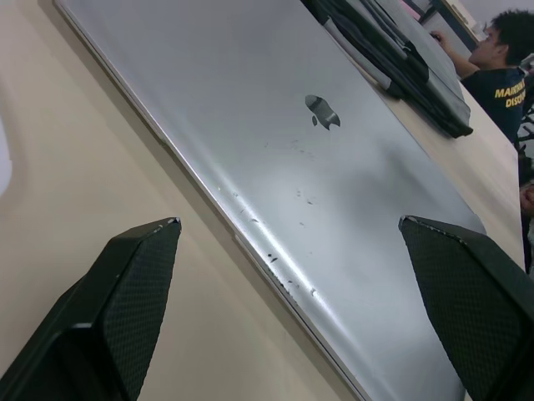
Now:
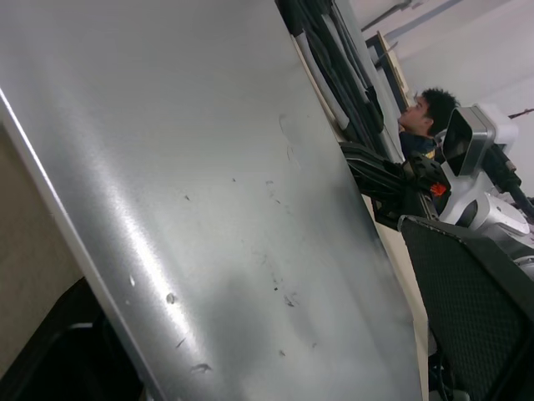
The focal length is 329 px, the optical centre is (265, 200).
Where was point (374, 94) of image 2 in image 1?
[413, 48]
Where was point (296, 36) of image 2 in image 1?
[324, 25]
